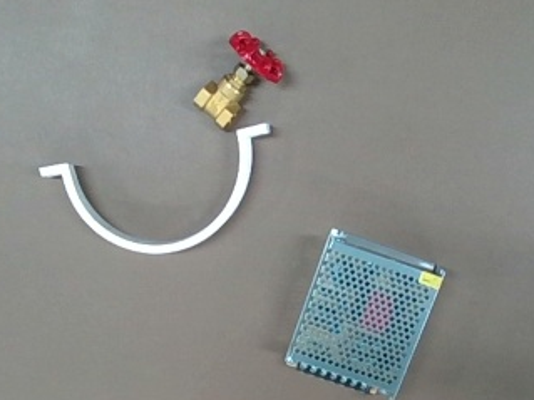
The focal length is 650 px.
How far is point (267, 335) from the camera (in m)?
0.595
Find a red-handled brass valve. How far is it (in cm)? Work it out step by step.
Position in the image: (218, 97)
Edges: (206, 111), (264, 48)
Size in the image = sqrt((264 - 206)^2 + (111 - 48)^2) = 86 px
Real size: about 6.9 cm
Depth = focal length * real size / size in the image = 650 * 6.9 / 86 = 52.2 cm
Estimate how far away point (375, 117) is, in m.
0.552
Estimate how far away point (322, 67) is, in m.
0.545
